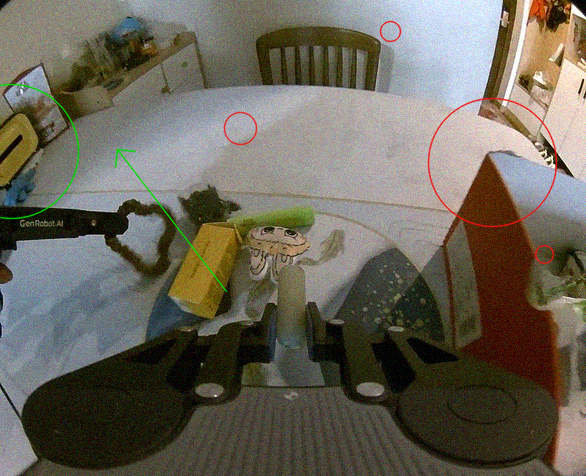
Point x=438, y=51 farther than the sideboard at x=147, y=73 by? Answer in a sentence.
Measured from the camera, point x=438, y=51 sits behind the sideboard at x=147, y=73 by 12.7 centimeters.
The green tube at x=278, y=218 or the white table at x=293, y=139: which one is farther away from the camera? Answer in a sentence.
Of the green tube at x=278, y=218 and the white table at x=293, y=139, the one sitting further away is the white table.
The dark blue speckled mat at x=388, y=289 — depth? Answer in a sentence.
In camera coordinates, the dark blue speckled mat at x=388, y=289 has a depth of 20.8 centimeters.
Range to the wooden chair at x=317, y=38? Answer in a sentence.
Along the camera's viewing axis, the wooden chair at x=317, y=38 is 76.4 centimeters out.
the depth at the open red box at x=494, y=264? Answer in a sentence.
The camera sees the open red box at x=494, y=264 at a depth of 13.3 centimeters.
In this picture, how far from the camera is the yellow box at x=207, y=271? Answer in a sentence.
From where the picture was taken, the yellow box at x=207, y=271 is about 19.5 centimeters away.
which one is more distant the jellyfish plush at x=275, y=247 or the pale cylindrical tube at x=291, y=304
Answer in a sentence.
Of the jellyfish plush at x=275, y=247 and the pale cylindrical tube at x=291, y=304, the one with the larger depth is the jellyfish plush.
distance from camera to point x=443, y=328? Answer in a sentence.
Point x=443, y=328 lies at roughly 18.3 centimeters from the camera.
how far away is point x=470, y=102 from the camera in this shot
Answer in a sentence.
The estimated depth of point x=470, y=102 from the camera is 91.1 centimeters.
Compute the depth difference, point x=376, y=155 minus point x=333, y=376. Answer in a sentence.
The range offset of point x=376, y=155 beyond point x=333, y=376 is 13.5 centimeters.
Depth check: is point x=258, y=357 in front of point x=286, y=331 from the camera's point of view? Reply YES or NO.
YES.
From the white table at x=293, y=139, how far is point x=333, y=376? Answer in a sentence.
In the real scene, the white table at x=293, y=139 and point x=333, y=376 are separated by 28.3 centimeters, point to point.
